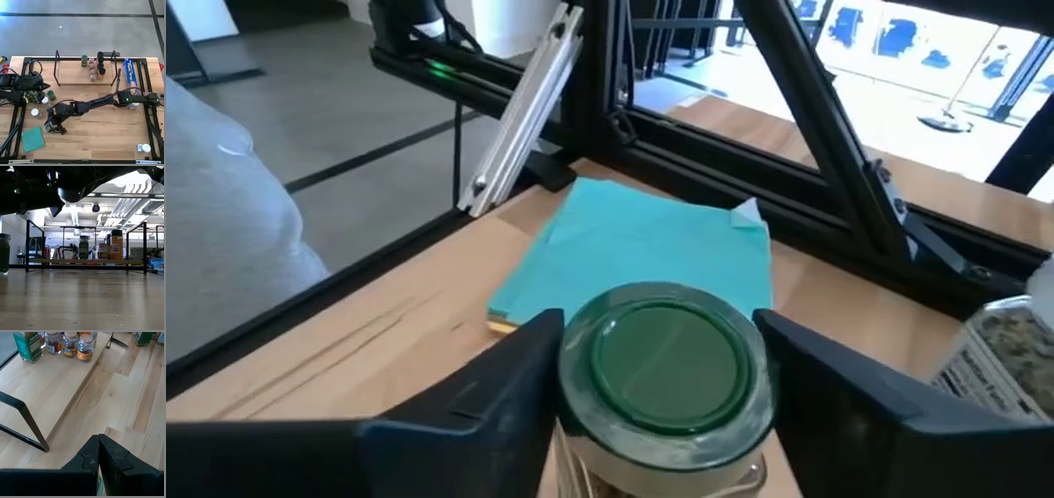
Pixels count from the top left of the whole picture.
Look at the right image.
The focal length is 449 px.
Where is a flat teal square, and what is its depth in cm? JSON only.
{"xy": [638, 257], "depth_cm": 24.6}
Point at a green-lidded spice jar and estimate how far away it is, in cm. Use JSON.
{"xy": [666, 368], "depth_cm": 8.5}
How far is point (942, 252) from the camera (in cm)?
24.8
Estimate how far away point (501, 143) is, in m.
0.29
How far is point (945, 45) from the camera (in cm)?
254.8
